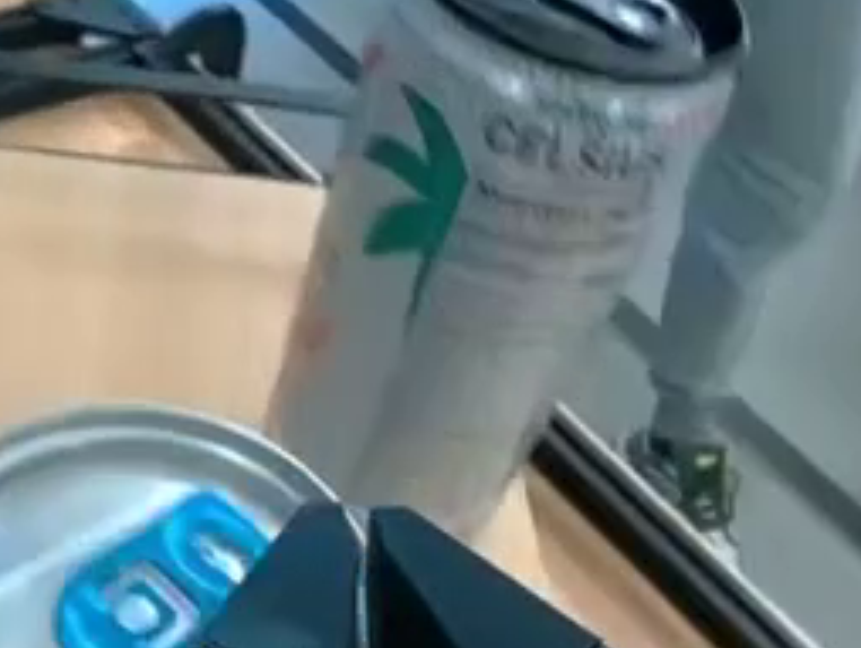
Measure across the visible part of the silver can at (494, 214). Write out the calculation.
Physical size: about 5.0 cm
Edge pixels: (343, 152), (628, 270)
Size in pixels = sqrt((628 - 343)^2 + (270 - 152)^2) = 308 px
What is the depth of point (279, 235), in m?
0.353
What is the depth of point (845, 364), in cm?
187.8
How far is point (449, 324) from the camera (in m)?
0.185
